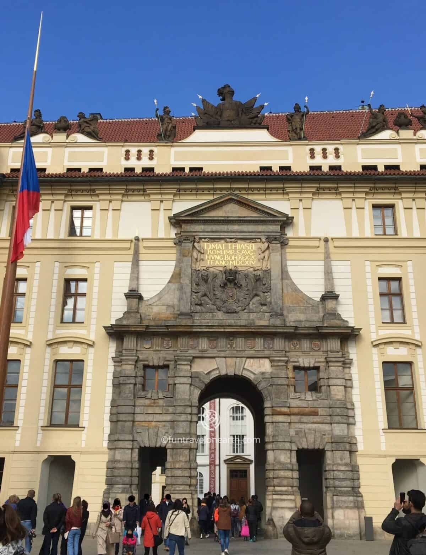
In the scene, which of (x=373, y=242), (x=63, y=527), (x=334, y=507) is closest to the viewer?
(x=63, y=527)

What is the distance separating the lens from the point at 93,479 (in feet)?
76.7

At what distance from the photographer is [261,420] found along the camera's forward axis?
1136 inches

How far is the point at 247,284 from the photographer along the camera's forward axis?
84.4 feet

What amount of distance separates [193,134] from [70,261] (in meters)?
8.50

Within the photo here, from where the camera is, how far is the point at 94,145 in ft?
94.7

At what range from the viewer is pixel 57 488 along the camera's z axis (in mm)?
24812

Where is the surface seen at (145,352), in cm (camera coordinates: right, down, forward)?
(-282, 312, 2497)

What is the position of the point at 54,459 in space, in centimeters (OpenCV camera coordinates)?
(-653, 751, 2483)

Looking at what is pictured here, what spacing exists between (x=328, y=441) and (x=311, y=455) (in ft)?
9.59

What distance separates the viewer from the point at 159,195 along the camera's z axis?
2752 centimetres

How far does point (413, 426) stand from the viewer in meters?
24.1

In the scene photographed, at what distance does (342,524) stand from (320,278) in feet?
32.5

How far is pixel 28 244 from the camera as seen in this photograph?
26.6m

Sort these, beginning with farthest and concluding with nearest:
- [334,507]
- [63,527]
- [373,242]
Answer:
[373,242] > [334,507] > [63,527]

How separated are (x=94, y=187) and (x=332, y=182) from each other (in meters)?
10.8

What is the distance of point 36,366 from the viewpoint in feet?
82.2

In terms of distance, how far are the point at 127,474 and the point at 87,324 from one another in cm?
644

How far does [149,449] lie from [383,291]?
1240cm

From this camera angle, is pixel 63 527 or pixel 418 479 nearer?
pixel 63 527

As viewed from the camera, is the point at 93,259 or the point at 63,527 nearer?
the point at 63,527

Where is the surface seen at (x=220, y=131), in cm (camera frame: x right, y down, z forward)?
(35, -706, 2905)
